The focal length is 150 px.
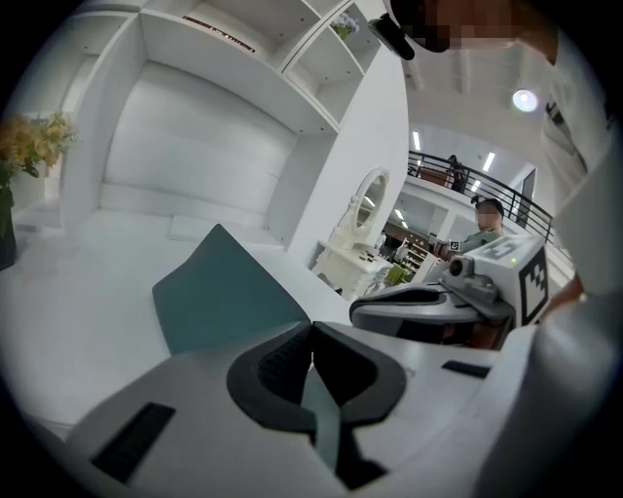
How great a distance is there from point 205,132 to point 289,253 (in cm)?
56.8

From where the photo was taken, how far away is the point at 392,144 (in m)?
1.205

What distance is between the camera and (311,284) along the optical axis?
448 millimetres

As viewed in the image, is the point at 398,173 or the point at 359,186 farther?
the point at 398,173

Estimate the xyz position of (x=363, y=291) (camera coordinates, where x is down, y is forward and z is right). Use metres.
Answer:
(0.342, 1.107, 0.419)

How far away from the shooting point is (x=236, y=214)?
0.604 metres

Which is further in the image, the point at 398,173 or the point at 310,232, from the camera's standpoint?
the point at 398,173

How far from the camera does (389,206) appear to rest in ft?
6.127

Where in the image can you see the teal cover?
[228, 291]

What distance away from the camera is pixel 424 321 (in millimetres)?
83

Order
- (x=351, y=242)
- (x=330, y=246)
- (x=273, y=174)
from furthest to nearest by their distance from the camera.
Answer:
(x=351, y=242)
(x=330, y=246)
(x=273, y=174)

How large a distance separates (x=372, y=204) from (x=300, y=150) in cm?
120.8

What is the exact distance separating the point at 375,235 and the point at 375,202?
0.529 m

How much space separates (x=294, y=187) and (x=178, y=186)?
0.455 metres

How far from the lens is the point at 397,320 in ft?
0.307

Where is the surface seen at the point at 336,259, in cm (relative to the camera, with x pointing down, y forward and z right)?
(7.9, 106.0, 18.6)

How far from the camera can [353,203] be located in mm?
1195

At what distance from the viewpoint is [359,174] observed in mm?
1087
